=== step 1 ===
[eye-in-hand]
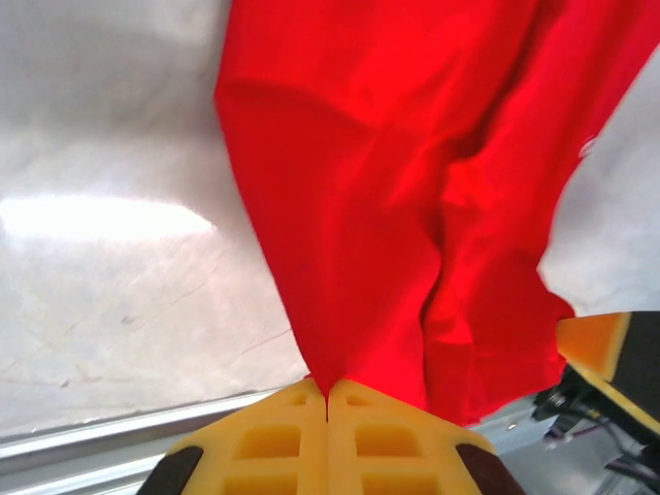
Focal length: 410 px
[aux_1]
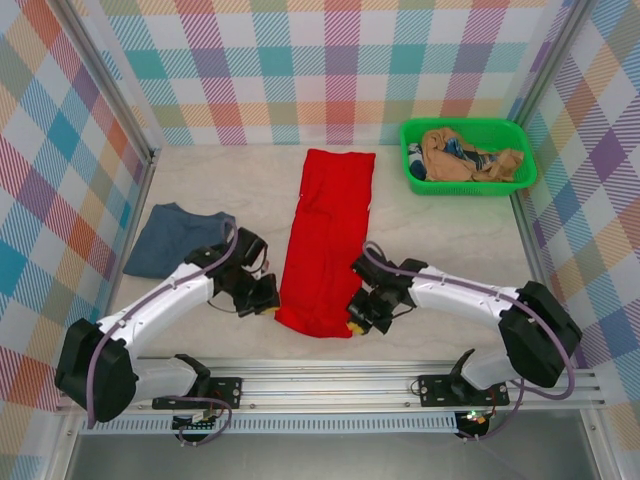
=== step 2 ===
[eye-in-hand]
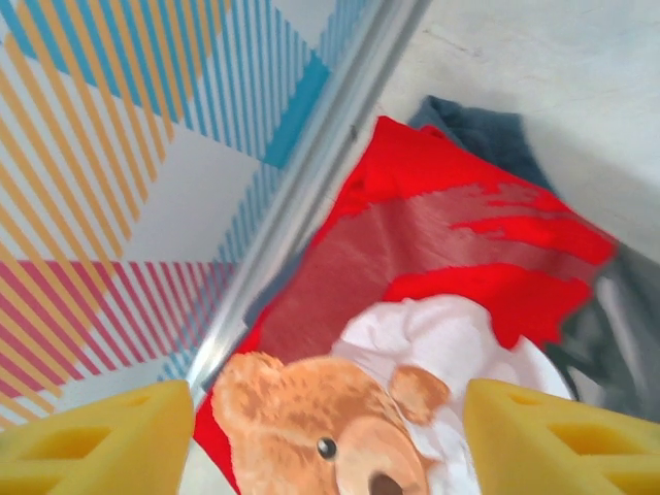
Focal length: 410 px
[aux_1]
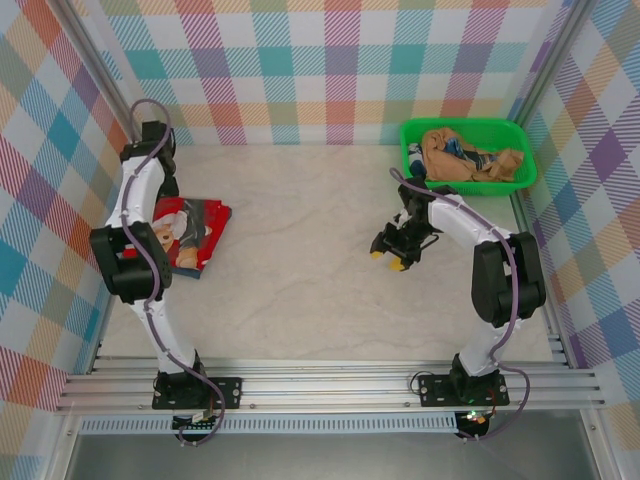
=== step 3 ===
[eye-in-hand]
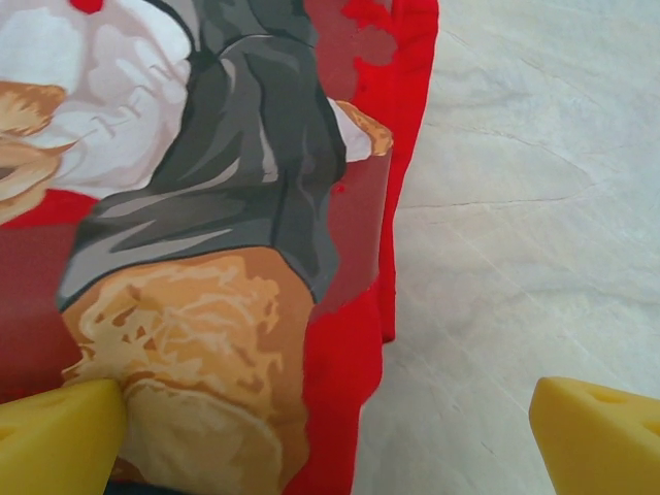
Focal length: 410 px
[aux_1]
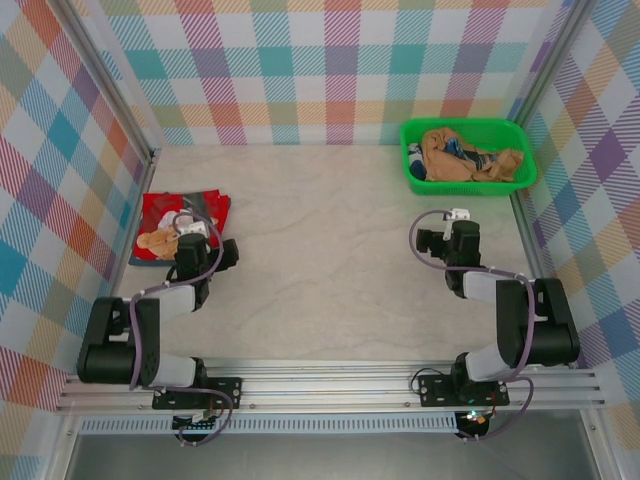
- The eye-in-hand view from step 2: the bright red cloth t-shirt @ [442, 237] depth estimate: 17.9 cm
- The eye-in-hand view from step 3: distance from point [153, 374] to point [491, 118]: 19.5 cm
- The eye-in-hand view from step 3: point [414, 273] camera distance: 16.1 cm
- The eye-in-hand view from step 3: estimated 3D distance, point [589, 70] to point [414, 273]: 18.1 cm
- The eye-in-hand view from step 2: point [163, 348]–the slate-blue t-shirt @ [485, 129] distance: 27.1 cm
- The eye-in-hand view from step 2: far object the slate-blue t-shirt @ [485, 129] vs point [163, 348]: Point [163, 348]
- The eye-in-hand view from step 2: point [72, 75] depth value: 16.5 cm
